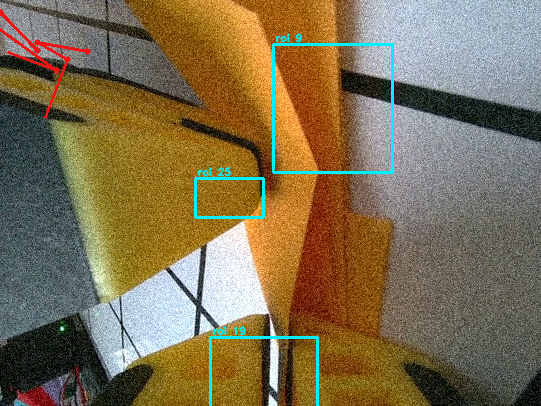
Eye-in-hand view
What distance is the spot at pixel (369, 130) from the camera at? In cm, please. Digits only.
6.9

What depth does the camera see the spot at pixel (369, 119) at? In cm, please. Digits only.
6.8

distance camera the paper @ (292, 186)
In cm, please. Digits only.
7.8

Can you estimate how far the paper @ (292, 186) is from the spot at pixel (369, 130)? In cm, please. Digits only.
2.1

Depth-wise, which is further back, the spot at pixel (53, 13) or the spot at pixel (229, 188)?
spot at pixel (53, 13)

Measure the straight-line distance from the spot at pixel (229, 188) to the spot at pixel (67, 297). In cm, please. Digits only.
3.8

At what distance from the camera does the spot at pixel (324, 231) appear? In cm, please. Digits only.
8.0

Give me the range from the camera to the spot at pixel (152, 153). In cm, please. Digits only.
6.1

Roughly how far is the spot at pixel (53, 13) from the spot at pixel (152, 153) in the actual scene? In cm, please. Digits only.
25.1

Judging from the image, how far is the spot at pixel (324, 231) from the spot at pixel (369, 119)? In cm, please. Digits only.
2.8

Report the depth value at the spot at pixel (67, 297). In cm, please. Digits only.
6.3

